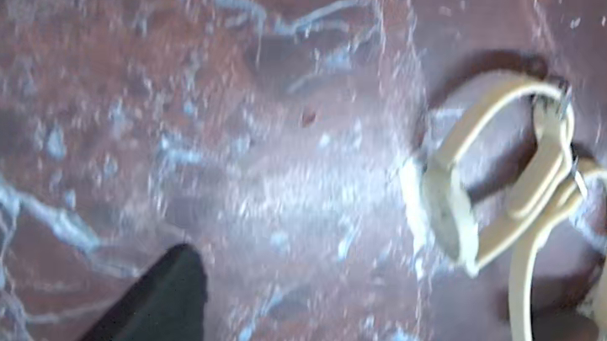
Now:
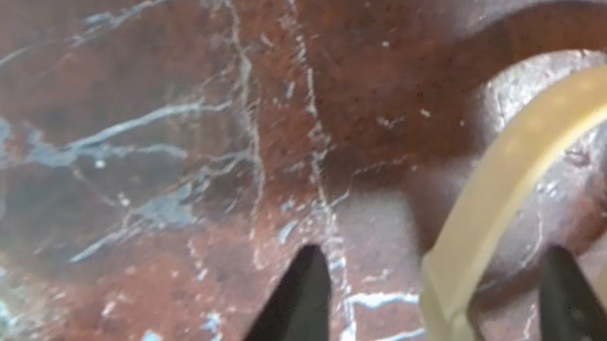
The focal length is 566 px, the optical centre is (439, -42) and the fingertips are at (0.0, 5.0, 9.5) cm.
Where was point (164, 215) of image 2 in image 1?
[336, 63]
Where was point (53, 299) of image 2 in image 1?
[277, 114]
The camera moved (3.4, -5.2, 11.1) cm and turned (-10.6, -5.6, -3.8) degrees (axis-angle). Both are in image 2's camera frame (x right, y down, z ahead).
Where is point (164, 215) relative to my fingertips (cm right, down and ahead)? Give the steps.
In image 1: (336, 63)
Lens distortion: small
Without the rotation = (336, 63) rotated by (10.6, 5.6, 3.8) degrees = (391, -49)
Disparity in y = -49 − 215 = -264 px
Pixels from centre = -49 − (-42) = -7 px
Depth = (focal length × move down − pixels from centre × move ahead) / disparity = (566 × (-5.2) − (-7) × 11.1) / (-264) = (-2943.2 − (-77.7)) / (-264) = -2865.5 / (-264) = 10.9 cm
Right of the camera ≈ -5.3 cm
Down from the camera ≈ 4.6 cm
Offset = (right, down, depth) − fingertips = (-5.3, 4.6, 10.9) − (0.0, 5.0, 9.5) = (-5.3, -0.4, 1.4) cm
Would closing now pinch that exact spot? no
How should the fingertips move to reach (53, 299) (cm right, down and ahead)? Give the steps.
In image 1: (277, 114)
Lens distortion: small
Without the rotation = (277, 114) rotated by (10.6, 5.6, 3.8) degrees = (333, -5)
Disparity in y = -5 − 299 = -304 px
Pixels from centre = -5 − (-42) = 37 px
Depth = (focal length × move down − pixels from centre × move ahead) / disparity = (566 × (-5.2) − 37 × 11.1) / (-304) = (-2943.2 − 410.7) / (-304) = -3353.9 / (-304) = 11.0 cm
Right of the camera ≈ -7.5 cm
Down from the camera ≈ 6.2 cm
Offset = (right, down, depth) − fingertips = (-7.5, 6.2, 11.0) − (0.0, 5.0, 9.5) = (-7.5, 1.2, 1.5) cm
Would closing now pinch that exact spot? no
